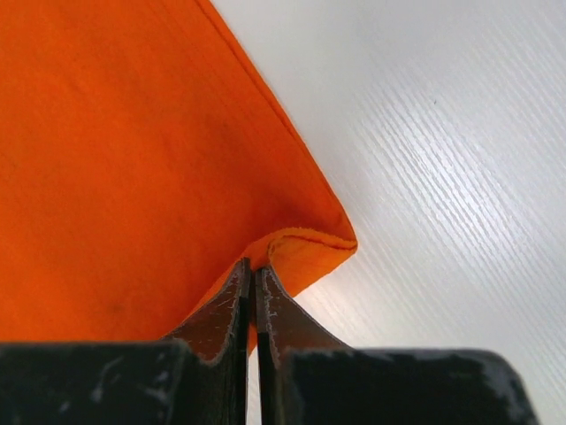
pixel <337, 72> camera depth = 20.9cm.
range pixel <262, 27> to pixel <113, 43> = 8.9cm.
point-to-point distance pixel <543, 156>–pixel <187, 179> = 19.5cm.
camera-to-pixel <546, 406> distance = 22.7cm.
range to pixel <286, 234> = 20.9cm.
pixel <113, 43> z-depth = 21.9cm.
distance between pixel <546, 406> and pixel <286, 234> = 18.3cm.
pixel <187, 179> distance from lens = 22.8cm.
